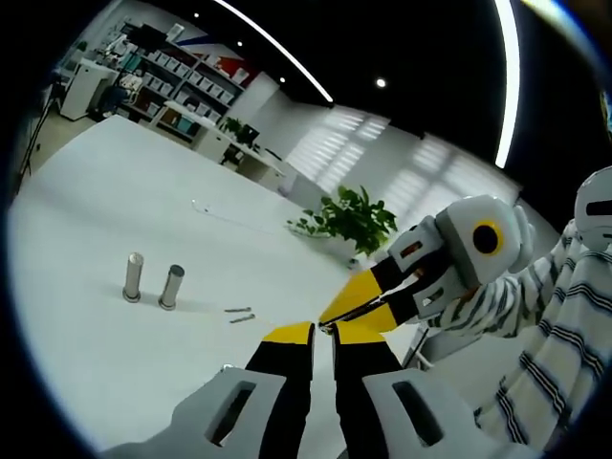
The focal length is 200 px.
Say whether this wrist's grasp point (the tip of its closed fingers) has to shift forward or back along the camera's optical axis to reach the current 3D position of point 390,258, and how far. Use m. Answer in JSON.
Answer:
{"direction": "forward", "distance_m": 0.028}

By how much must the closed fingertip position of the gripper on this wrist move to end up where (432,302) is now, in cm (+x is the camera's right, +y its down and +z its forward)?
(8.6, -0.4, 2.2)

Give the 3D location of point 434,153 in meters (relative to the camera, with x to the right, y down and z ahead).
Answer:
(1.673, -1.182, 2.453)

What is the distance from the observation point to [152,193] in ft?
1.123

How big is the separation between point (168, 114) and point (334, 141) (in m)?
3.744

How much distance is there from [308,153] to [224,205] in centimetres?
357.7

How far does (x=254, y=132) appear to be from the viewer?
3.263 metres

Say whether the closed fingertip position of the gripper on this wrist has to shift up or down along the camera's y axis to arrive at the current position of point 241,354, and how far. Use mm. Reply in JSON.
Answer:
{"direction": "down", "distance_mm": 103}

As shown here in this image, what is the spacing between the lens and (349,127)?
3.473m

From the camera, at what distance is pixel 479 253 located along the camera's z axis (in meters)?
0.123

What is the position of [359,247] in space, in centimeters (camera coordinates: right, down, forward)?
(17.6, 5.7, 89.7)

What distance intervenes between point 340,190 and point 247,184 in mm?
500

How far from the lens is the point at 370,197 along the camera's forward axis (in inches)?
112.23

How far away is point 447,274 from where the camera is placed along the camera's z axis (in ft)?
0.485

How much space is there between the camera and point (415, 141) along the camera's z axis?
2666 millimetres

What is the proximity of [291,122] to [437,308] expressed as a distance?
5.317m

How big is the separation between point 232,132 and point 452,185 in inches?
133.71

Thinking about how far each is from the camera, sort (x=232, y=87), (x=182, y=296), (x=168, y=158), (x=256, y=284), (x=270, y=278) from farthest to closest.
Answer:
(x=232, y=87)
(x=168, y=158)
(x=270, y=278)
(x=256, y=284)
(x=182, y=296)

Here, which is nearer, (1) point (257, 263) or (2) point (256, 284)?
(2) point (256, 284)

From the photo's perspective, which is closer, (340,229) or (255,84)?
(340,229)

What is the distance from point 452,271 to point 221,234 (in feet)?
1.514

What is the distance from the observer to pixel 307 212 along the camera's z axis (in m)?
0.999

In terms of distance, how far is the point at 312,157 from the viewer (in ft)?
12.280

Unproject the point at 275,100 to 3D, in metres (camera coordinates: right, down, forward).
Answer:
(-1.204, -3.663, 4.605)

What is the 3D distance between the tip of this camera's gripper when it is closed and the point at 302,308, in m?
0.334

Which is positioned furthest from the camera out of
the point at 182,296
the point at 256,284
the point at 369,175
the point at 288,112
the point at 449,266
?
the point at 288,112
